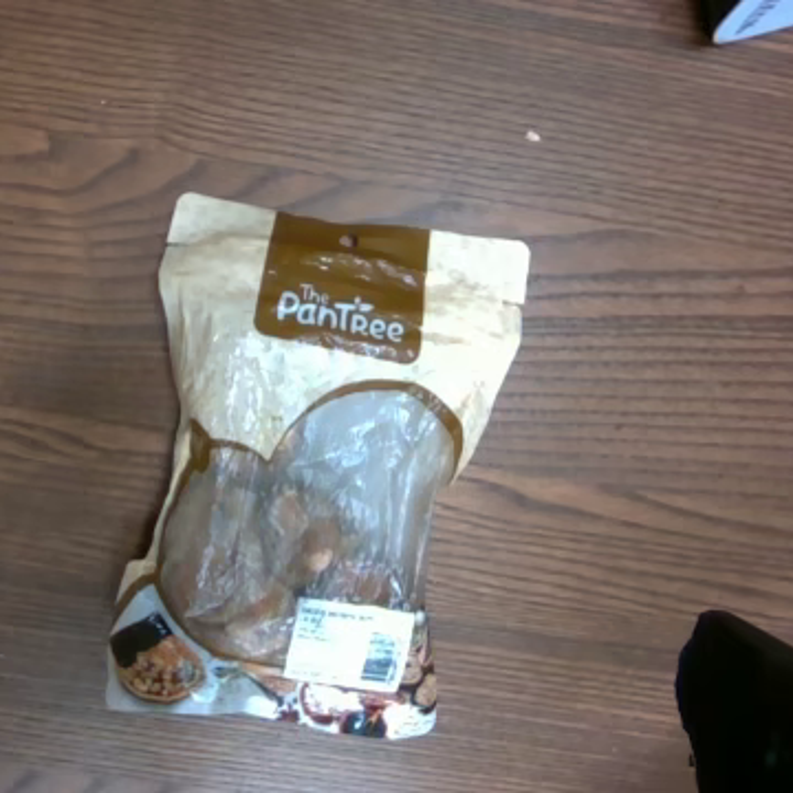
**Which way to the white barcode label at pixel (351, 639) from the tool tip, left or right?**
right

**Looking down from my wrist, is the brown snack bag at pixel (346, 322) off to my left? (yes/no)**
No

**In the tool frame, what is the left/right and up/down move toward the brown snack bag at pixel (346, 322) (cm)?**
right 1.8; down 3.0

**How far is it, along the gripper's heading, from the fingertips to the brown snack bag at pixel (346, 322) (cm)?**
21.1

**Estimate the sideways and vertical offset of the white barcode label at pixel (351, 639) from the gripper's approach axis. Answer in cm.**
right 2.0; down 14.7

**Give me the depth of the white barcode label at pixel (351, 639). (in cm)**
29.5

